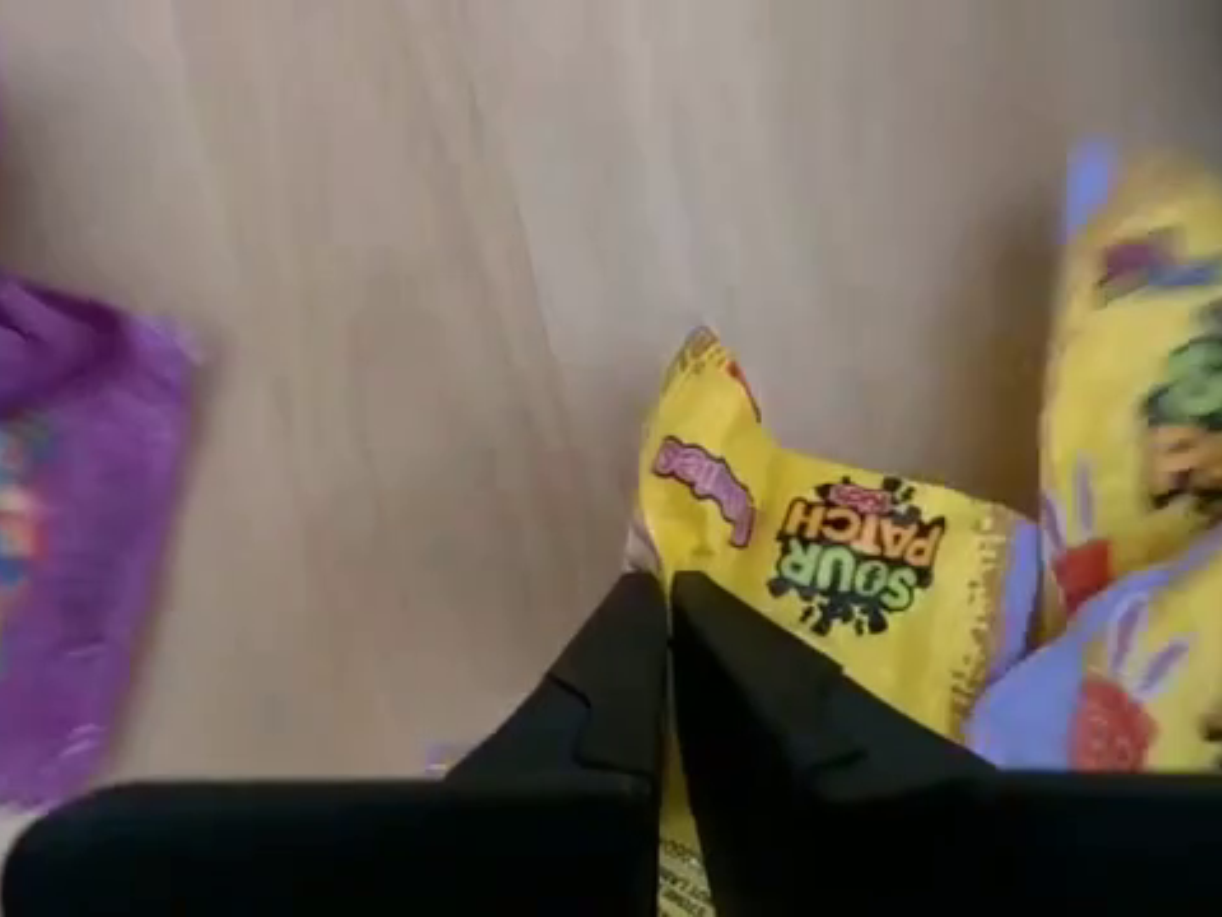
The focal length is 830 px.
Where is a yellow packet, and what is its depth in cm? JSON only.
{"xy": [879, 561], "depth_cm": 11.2}
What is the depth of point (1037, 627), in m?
0.116
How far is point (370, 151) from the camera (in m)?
0.135
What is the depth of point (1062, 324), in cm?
12.0
